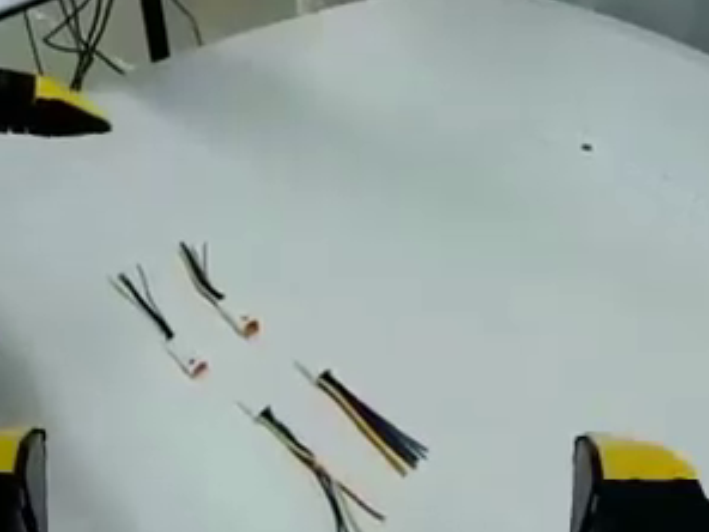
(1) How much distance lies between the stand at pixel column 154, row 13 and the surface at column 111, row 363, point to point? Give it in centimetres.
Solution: 66 cm
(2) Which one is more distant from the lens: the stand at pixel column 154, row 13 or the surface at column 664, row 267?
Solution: The more distant is the stand at pixel column 154, row 13.
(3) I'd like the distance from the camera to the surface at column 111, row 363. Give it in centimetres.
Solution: It's roughly 26 cm from the lens.
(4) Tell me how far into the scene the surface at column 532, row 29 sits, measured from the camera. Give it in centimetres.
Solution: I'd say 70 cm.
